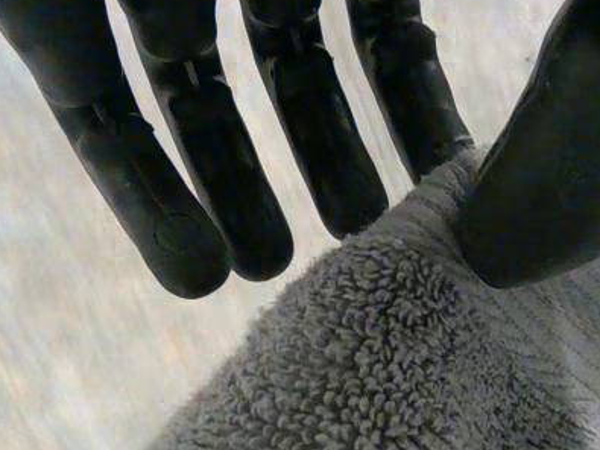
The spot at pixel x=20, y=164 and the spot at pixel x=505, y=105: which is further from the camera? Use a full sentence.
When the spot at pixel x=20, y=164 and the spot at pixel x=505, y=105 are compared by camera distance, the farther is the spot at pixel x=505, y=105.
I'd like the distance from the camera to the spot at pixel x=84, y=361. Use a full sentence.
The estimated depth of the spot at pixel x=84, y=361 from the camera is 63.4 cm.
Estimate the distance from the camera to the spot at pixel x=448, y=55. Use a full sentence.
The estimated depth of the spot at pixel x=448, y=55 from the camera is 71.3 cm.
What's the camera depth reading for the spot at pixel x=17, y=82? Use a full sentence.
In this image, the depth of the spot at pixel x=17, y=82 is roughly 62.0 cm.
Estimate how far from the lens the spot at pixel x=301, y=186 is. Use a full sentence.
The distance between the lens and the spot at pixel x=301, y=186 is 67.8 cm.
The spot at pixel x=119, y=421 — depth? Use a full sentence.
The scene depth at the spot at pixel x=119, y=421 is 64.2 cm.
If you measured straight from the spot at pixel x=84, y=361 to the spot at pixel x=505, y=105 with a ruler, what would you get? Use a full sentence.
Measured point to point, the spot at pixel x=84, y=361 and the spot at pixel x=505, y=105 are 56.6 cm apart.
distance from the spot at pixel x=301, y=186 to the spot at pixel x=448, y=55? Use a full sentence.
The 3D distance between the spot at pixel x=301, y=186 and the spot at pixel x=448, y=55 comes to 23.7 cm.
